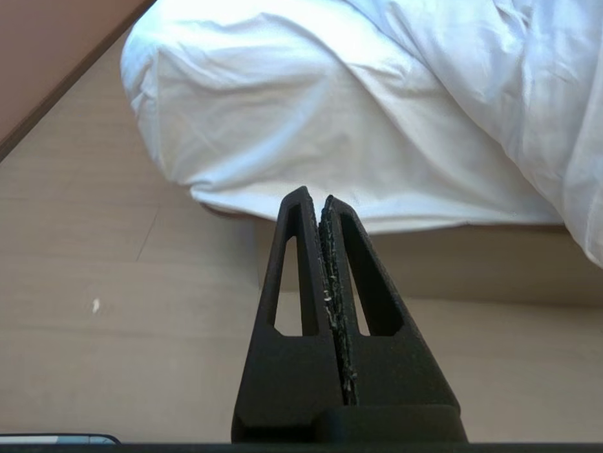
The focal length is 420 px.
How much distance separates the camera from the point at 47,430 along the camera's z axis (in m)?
0.70

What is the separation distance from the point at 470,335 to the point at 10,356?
0.93 meters

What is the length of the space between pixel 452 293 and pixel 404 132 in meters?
0.47

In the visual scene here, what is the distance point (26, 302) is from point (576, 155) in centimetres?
103.2

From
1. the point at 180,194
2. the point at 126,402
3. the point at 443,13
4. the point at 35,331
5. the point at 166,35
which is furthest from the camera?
the point at 180,194

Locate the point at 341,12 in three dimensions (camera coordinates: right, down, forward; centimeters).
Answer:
(5.2, -28.1, 54.9)

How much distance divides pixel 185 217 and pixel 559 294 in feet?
2.92

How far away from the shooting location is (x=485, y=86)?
19.47 inches

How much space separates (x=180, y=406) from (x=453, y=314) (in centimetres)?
57.9

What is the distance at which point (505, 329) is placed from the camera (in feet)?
2.86

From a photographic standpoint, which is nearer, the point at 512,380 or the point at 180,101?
the point at 180,101

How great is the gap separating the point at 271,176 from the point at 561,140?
0.38 m

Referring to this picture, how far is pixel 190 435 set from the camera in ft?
2.30

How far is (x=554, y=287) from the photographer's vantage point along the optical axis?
2.873 feet

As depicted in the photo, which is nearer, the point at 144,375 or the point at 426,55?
the point at 426,55

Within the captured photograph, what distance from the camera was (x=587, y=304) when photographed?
0.91 m

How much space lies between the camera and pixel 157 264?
971 millimetres

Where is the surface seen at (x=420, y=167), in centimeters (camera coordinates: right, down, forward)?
(16.8, -8.3, 60.0)

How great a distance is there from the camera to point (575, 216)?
1.699 feet

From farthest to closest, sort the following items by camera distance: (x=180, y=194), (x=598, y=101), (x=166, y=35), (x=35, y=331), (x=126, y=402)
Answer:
1. (x=180, y=194)
2. (x=35, y=331)
3. (x=126, y=402)
4. (x=166, y=35)
5. (x=598, y=101)

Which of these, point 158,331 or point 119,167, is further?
point 119,167

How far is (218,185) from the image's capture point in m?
0.65

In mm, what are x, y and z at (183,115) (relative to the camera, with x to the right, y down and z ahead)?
(-173, -162, 603)
